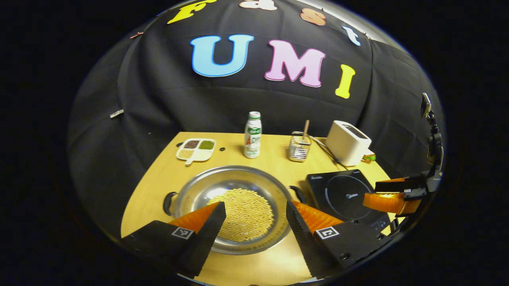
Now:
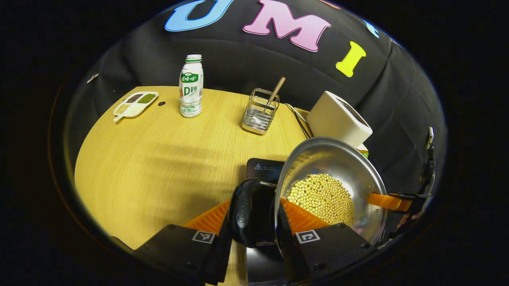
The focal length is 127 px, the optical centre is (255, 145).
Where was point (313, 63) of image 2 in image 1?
[319, 96]
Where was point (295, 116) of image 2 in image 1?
[318, 144]
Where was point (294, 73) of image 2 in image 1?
[308, 109]
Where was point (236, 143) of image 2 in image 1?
[292, 170]
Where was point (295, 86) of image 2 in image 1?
[310, 120]
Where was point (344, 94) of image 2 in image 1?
[346, 113]
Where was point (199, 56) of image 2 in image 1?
[258, 115]
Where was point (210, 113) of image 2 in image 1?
[264, 153]
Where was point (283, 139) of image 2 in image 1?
[316, 162]
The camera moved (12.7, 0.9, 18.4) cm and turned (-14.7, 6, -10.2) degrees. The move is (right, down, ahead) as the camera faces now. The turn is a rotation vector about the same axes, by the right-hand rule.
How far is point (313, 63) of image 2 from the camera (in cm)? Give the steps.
In image 1: (319, 96)
Lens distortion: too large to triangulate
Depth by eye ≈ 42.0 cm
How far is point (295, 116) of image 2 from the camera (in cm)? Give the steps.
In image 1: (318, 144)
Lens distortion: too large to triangulate
Depth by eye ≈ 48.4 cm
